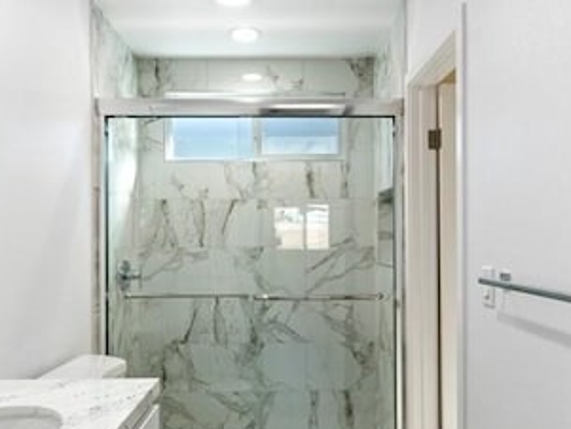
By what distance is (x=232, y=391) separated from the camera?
10.2 feet

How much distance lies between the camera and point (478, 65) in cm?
178

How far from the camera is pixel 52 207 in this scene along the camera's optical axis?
2.27 metres

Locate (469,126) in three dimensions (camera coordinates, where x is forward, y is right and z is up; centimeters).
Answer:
(186, 57, 27)

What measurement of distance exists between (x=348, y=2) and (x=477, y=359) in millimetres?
1807

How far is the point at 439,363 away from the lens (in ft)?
8.78

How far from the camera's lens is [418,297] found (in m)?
2.67

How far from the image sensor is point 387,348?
288 centimetres

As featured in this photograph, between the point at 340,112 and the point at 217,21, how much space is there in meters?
0.80

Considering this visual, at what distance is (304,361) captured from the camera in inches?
122

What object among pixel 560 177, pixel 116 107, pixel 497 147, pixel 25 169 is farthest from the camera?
pixel 116 107

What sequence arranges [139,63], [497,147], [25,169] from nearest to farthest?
[497,147] < [25,169] < [139,63]

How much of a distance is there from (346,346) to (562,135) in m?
1.99

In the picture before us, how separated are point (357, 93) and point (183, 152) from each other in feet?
4.36

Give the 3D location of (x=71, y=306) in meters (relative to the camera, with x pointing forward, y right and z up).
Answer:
(2.48, -0.89, -0.38)

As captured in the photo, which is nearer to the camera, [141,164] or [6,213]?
[6,213]

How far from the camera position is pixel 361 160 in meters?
3.00

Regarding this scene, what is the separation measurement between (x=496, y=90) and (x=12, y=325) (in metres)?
1.62

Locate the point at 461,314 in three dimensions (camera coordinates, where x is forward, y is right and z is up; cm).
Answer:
(191, 57, -32)

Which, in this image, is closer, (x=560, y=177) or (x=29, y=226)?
(x=560, y=177)

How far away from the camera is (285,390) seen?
3108 mm

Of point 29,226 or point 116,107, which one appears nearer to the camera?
point 29,226

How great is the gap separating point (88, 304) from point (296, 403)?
3.89ft
